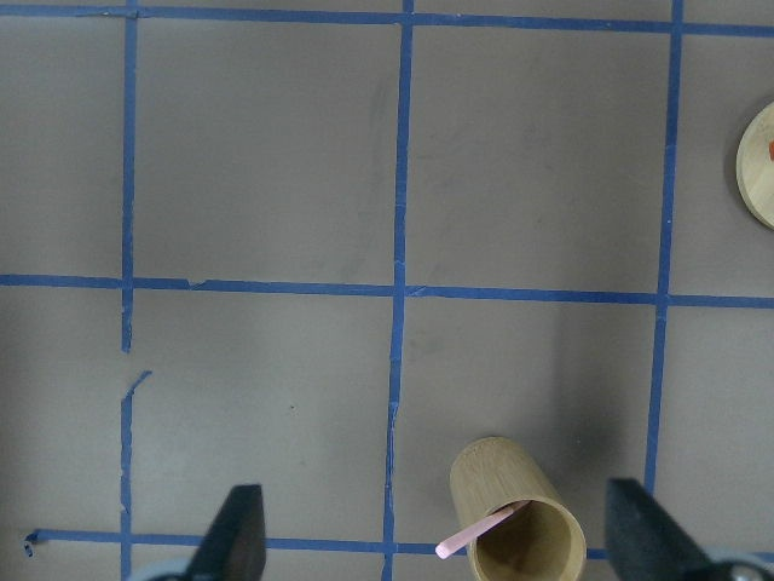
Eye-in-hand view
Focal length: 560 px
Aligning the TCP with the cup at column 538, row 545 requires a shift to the right.
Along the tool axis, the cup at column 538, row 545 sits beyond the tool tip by 27.0 centimetres.
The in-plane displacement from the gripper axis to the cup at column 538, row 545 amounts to 10.6 centimetres right and 17.6 centimetres down.
